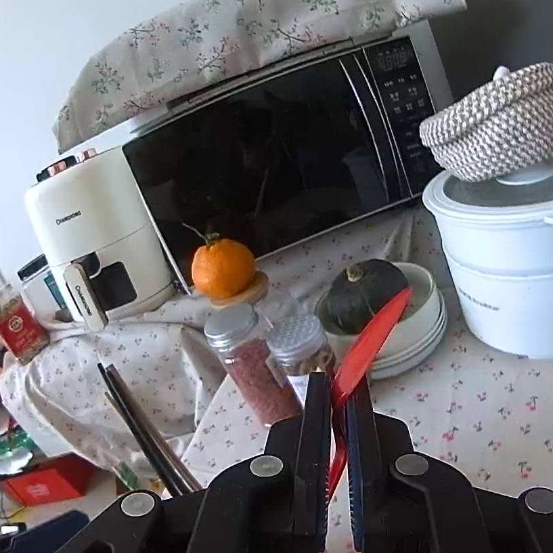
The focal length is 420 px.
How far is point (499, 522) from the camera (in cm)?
6.7
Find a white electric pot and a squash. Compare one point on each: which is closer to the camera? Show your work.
White electric pot: pixel (545, 270), depth: about 34.5 cm
Squash: pixel (222, 267), depth: about 48.8 cm
Comparison: 34.5 < 48.8
Answer: white electric pot
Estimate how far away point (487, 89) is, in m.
0.34
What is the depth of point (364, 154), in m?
0.58
